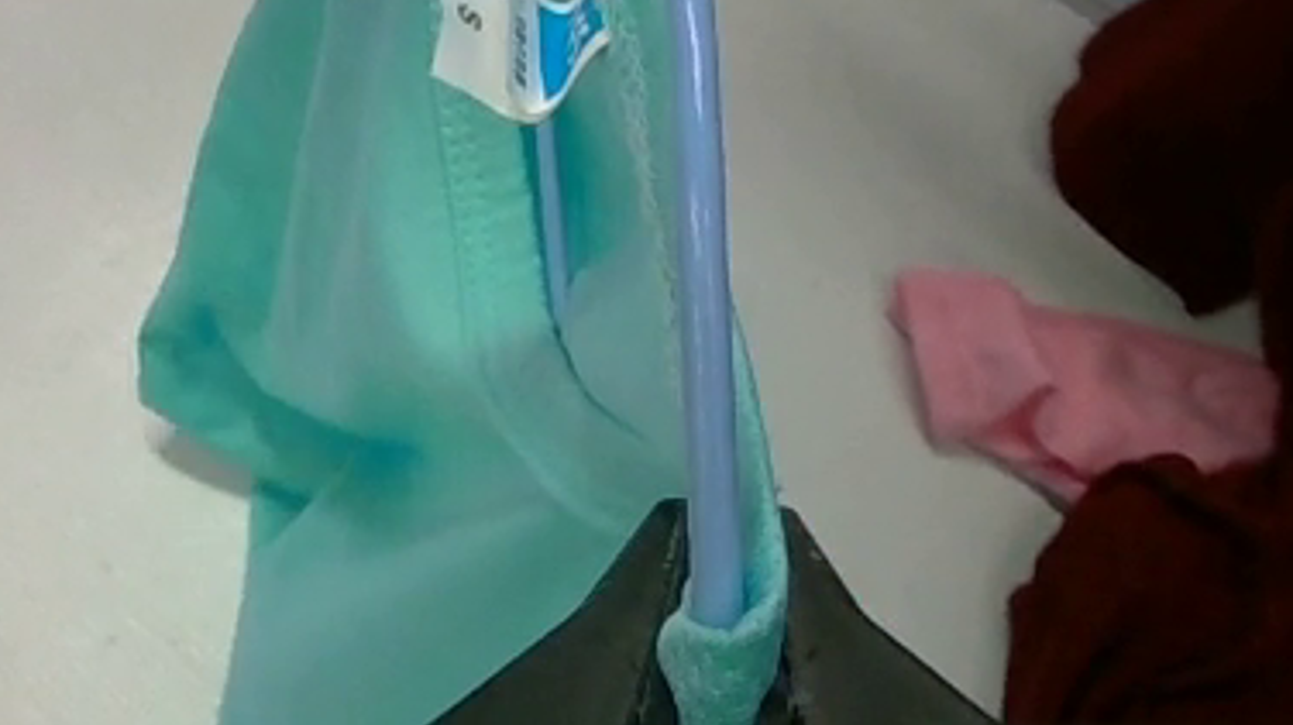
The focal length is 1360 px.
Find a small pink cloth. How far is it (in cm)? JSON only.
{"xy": [1064, 396], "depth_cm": 54.4}
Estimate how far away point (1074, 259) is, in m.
0.610
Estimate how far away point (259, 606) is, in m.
0.449
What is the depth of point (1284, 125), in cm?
51.1
